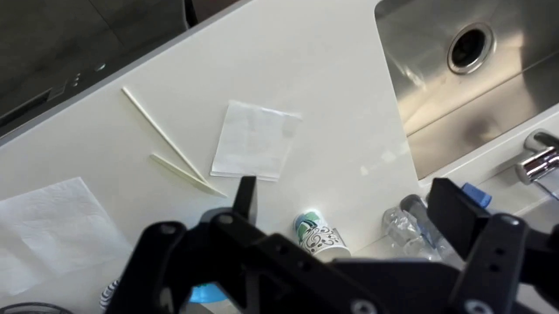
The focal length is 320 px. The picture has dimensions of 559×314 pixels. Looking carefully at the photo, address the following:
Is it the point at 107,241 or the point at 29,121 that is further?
the point at 107,241

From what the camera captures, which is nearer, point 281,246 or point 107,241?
point 281,246

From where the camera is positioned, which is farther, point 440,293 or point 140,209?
point 140,209

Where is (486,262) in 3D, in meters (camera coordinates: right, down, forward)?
(0.055, 0.028, 0.086)

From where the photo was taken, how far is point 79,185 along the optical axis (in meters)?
0.481

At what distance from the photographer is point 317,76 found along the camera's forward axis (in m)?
0.492

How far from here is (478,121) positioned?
85.3 centimetres

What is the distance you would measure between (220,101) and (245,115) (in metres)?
0.045

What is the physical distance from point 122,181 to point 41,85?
1099 mm

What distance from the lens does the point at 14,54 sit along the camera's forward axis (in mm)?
1199

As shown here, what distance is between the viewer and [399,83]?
0.776m

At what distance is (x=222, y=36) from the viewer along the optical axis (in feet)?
1.416

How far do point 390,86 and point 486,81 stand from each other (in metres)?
0.482

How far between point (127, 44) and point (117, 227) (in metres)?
0.982

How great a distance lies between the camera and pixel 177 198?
1.774 ft

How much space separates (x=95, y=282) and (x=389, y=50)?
0.765 meters

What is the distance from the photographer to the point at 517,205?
0.783 meters

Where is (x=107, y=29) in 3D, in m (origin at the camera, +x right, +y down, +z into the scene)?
(-0.665, -0.494, 1.223)

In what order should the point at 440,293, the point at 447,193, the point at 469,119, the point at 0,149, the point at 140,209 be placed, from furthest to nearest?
the point at 469,119 > the point at 140,209 > the point at 0,149 > the point at 447,193 > the point at 440,293

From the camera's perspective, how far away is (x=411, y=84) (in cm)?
78.7

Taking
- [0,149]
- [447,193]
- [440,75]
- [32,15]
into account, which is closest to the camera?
[447,193]

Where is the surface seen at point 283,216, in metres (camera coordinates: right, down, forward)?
(0.004, 0.114, 0.627)

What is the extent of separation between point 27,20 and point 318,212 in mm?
1262
